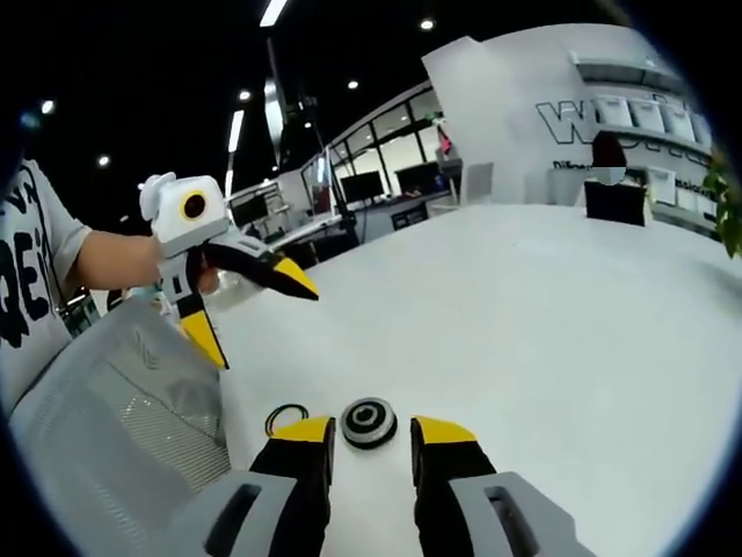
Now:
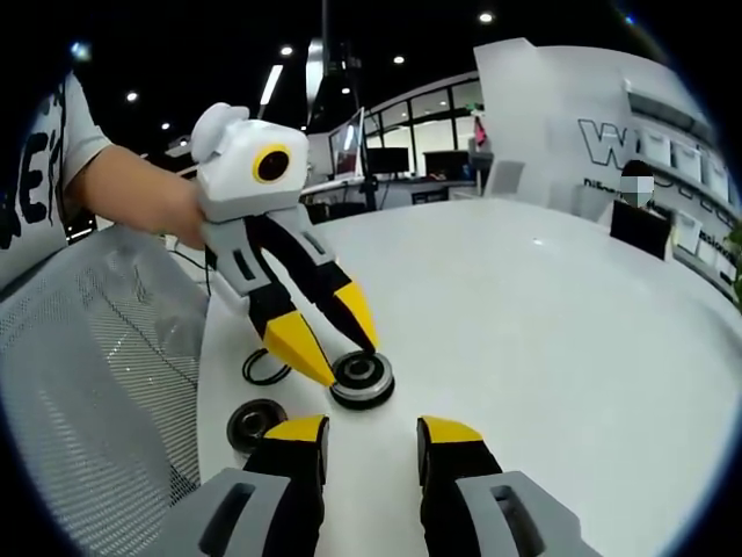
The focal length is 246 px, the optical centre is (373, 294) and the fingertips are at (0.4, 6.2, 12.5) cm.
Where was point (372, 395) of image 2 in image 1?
[377, 436]
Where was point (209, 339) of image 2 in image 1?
[227, 403]
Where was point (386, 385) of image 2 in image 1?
[389, 426]
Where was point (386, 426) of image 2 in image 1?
[391, 461]
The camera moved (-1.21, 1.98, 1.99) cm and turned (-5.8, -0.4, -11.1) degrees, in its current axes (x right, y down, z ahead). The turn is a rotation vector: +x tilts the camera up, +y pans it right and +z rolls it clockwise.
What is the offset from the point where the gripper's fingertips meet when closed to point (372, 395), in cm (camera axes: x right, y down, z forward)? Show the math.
Same point in image 1: (377, 436)
Lens distortion: too large to triangulate
Depth by eye ≈ 13.7 cm
Right of the camera ≈ -0.1 cm
Down from the camera ≈ 5.9 cm
Offset = (right, down, depth) - fingertips = (-0.1, 5.9, 13.7) - (0.4, 6.2, 12.5) = (-0.5, -0.3, 1.2) cm
Between the fingers? maybe
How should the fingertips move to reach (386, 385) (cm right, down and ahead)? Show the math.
Same point in image 1: (389, 426)
Lens distortion: too large to triangulate
Depth by eye ≈ 14.3 cm
Right of the camera ≈ 0.8 cm
Down from the camera ≈ 5.6 cm
Offset = (right, down, depth) - fingertips = (0.8, 5.6, 14.3) - (0.4, 6.2, 12.5) = (0.4, -0.6, 1.8) cm
Between the fingers? no
